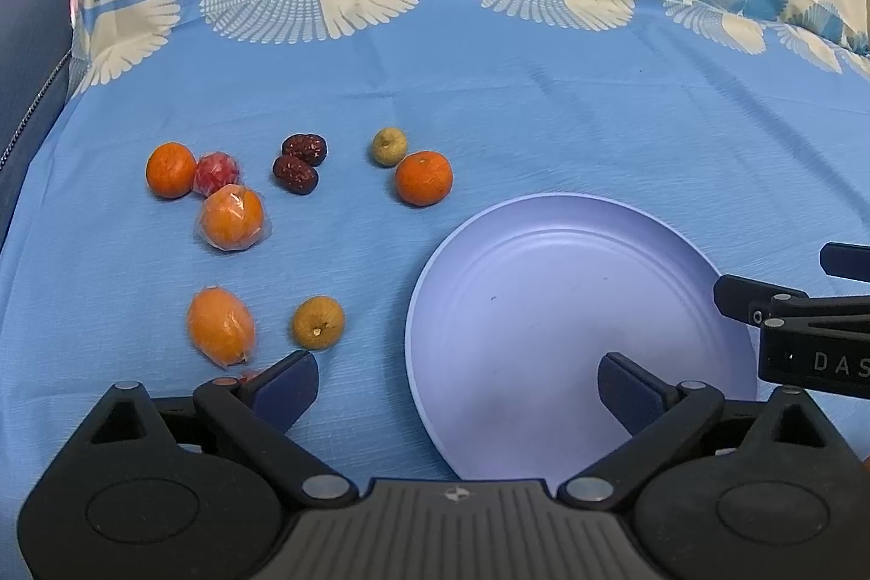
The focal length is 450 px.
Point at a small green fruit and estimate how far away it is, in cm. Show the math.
Pixel: (388, 145)
Edge pixels: (373, 162), (403, 132)
Size in pixels = √((403 - 373)² + (162 - 132)²) = 42 px
Physical size ≈ 2.9 cm
Distance = focal length × physical size / size in pixels = 450 × 2.9 / 42 = 31.1 cm
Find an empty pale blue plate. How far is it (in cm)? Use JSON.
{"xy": [569, 267], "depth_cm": 26.3}
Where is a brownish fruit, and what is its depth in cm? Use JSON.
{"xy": [318, 322], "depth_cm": 21.1}
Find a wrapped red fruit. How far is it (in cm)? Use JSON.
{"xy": [216, 172], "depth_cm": 25.6}
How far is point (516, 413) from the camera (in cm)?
20.8
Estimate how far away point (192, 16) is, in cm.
40.3
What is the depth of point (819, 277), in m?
0.288
